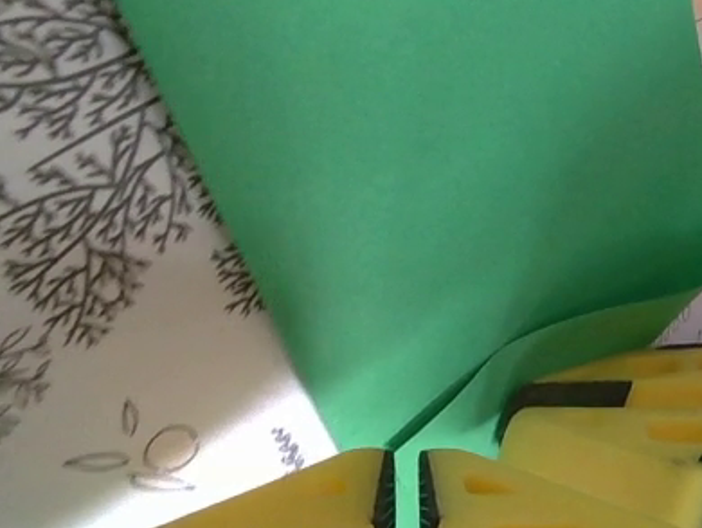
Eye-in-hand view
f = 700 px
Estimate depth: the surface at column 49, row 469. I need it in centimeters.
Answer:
That's 9.1 cm.
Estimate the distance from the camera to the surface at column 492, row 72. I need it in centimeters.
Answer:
10.4 cm.
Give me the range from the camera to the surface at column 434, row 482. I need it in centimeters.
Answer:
Roughly 8.0 cm from the viewpoint.
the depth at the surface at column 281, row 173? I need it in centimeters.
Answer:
The surface at column 281, row 173 sits about 9.2 cm away.
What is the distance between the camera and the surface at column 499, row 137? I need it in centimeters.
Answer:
Close to 10.9 cm.
